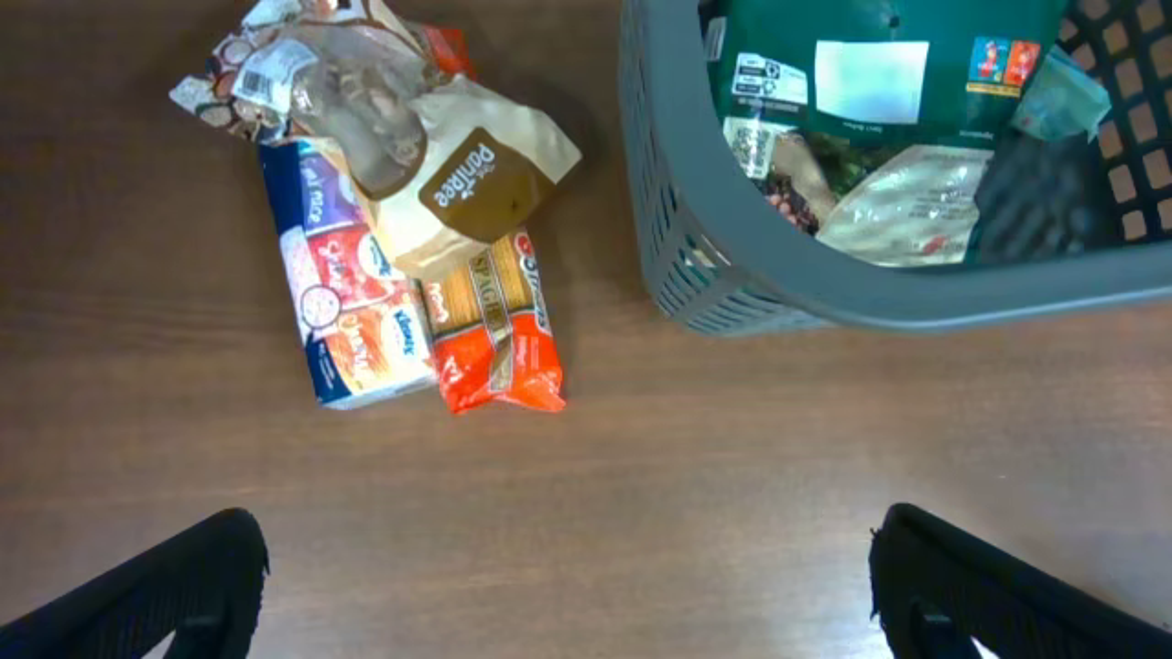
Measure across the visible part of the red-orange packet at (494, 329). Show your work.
Real size ≈ 7.5 cm
Opposite edges: (433, 344), (546, 318)
Size in the image = √((546 − 433)² + (344 − 318)²) = 116 px
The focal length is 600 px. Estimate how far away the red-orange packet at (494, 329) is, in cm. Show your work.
Depth = focal length × real size / size in the image = 600 × 7.5 / 116 = 38.8 cm
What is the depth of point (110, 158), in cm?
43.4
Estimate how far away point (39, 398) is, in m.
0.399
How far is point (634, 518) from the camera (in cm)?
41.3
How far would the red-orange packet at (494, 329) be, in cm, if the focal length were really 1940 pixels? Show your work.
Depth = focal length × real size / size in the image = 1940 × 7.5 / 116 = 125.4 cm
